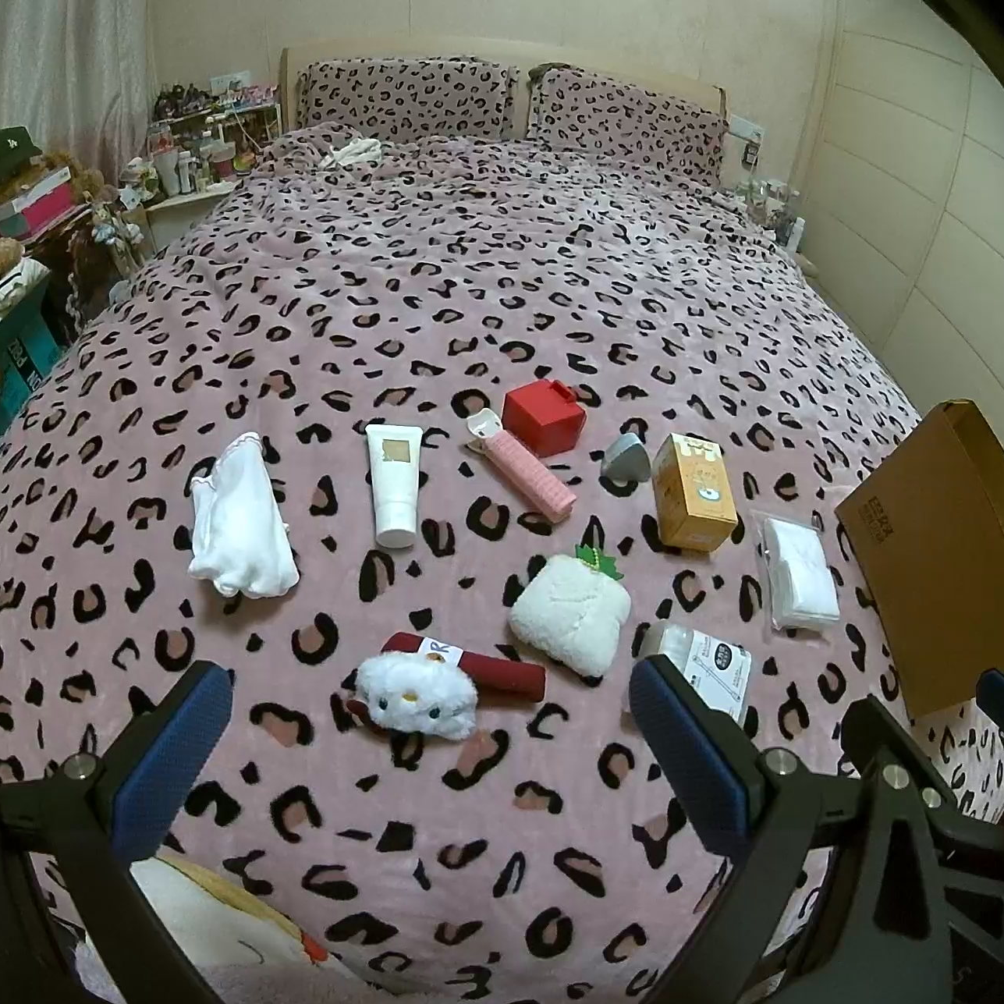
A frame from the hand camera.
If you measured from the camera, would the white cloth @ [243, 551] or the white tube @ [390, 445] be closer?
white cloth
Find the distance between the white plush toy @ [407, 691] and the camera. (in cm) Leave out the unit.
24.4
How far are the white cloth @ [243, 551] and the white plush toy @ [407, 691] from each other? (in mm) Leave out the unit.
130
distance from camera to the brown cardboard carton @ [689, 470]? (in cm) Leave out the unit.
31.9
